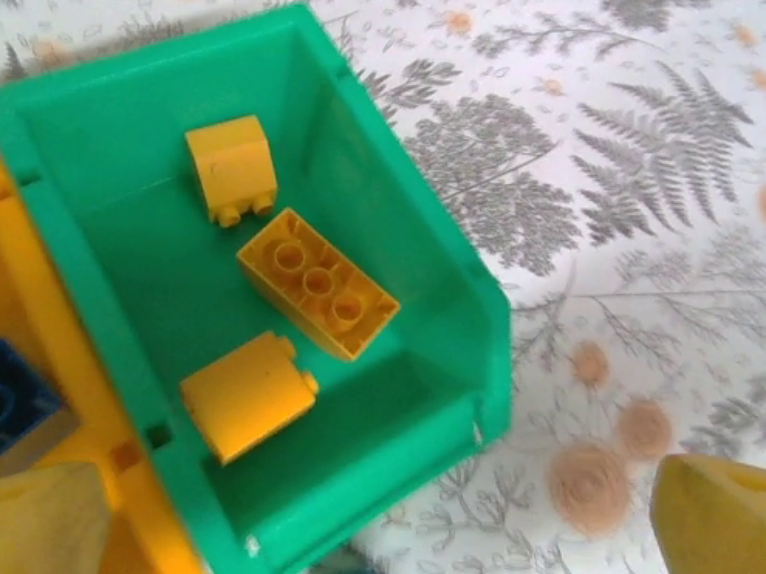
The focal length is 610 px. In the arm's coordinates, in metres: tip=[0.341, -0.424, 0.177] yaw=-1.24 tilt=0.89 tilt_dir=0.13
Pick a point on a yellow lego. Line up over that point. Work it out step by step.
Yellow lego: at (333, 302)
Spot straight below the gripper: (295, 509)
Gap right in the image ≈ 0.015 m
Gap up in the image ≈ 0.080 m
Image right, in the arm's axes = (cos(yaw), sin(yaw)) = (cos(-1.24), sin(-1.24)) = (0.325, -0.946)
Image up, in the arm's axes = (-sin(yaw), cos(yaw)) = (0.946, 0.325)
Move = gap right * image right + gap up * image up = 0.015 * (0.325, -0.946) + 0.080 * (0.946, 0.325) = (0.081, 0.012) m
New position = tip + move = (0.341, -0.424) + (0.081, 0.012) = (0.422, -0.412) m
Length of the move = sqrt(0.081^2 + 0.012^2) = 0.082 m
Lined up before the move (within 0.02 m)? 0.082 >= 0.02, so no
